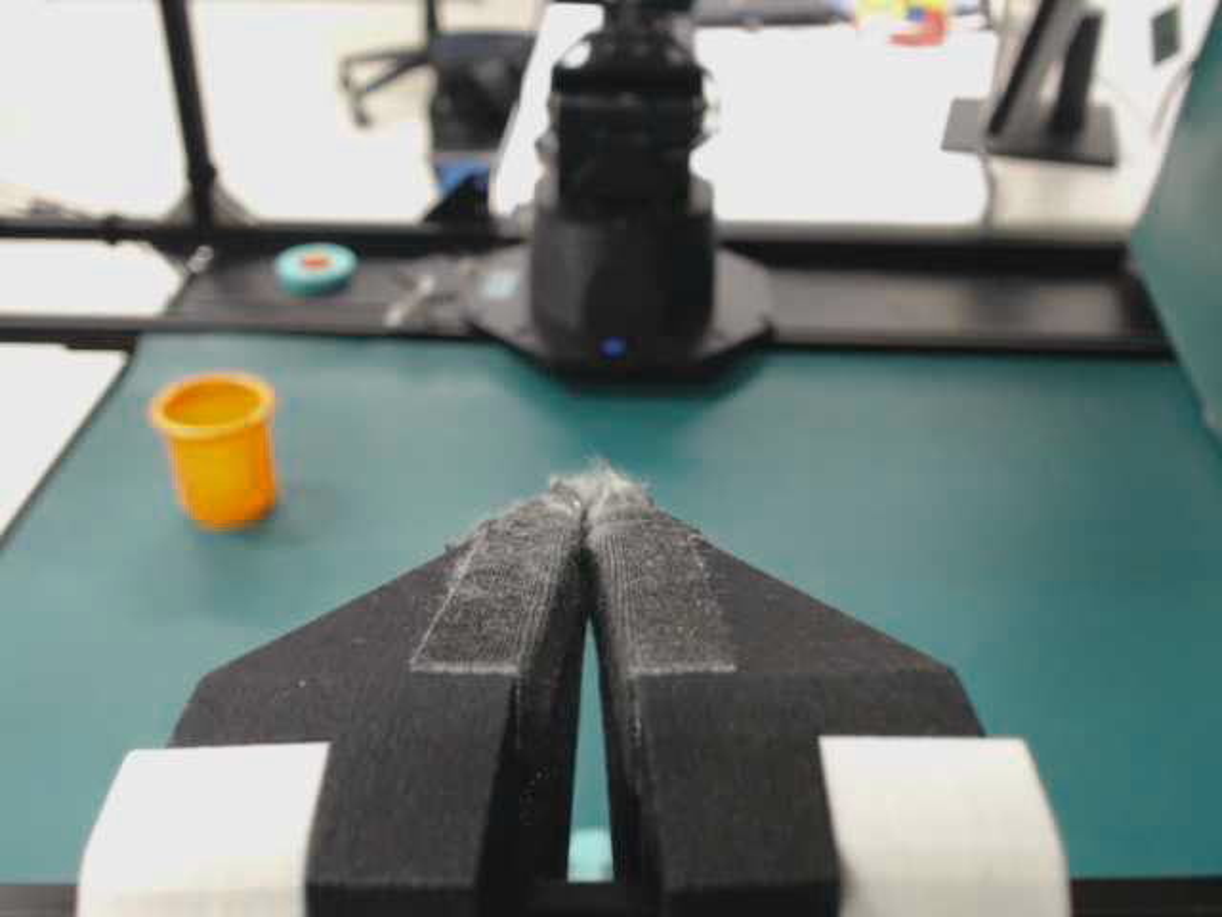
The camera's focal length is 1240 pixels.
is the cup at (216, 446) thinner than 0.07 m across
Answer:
yep
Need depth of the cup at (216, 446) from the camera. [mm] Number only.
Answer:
602
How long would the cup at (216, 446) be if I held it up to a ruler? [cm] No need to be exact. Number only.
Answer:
8
